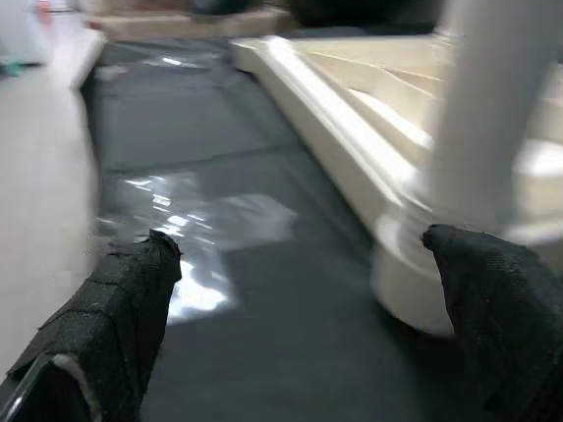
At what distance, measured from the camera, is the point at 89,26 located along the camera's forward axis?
102.3 centimetres

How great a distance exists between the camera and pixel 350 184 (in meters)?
0.28

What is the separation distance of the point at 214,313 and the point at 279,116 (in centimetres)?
27.9

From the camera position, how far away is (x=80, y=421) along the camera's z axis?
6.2 centimetres

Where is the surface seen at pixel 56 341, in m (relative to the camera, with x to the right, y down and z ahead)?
(-0.034, 0.020, 0.060)

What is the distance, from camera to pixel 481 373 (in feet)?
0.26

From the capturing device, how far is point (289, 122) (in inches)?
16.39

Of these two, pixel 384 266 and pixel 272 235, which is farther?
pixel 272 235

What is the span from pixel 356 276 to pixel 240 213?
9.2 cm

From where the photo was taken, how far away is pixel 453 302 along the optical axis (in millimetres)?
90

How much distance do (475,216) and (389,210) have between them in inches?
3.16

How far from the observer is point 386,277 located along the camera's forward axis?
7.67 inches

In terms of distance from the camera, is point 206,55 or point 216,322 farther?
point 206,55

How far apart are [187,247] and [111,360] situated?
176 millimetres

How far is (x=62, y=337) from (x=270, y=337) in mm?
135

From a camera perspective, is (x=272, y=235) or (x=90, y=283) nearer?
(x=90, y=283)

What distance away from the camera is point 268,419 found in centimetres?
15.4

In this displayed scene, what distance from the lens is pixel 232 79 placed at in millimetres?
537

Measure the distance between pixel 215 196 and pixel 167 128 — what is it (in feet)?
0.48

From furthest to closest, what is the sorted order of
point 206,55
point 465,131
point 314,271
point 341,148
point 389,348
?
point 206,55 > point 341,148 > point 314,271 > point 389,348 > point 465,131

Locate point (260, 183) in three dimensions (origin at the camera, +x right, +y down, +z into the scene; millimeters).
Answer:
(-16, -22, 309)

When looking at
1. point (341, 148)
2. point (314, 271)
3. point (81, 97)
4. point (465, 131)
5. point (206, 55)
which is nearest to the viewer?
point (465, 131)

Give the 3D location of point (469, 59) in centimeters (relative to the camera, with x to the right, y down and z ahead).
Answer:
(6.5, -5.3, 13.8)
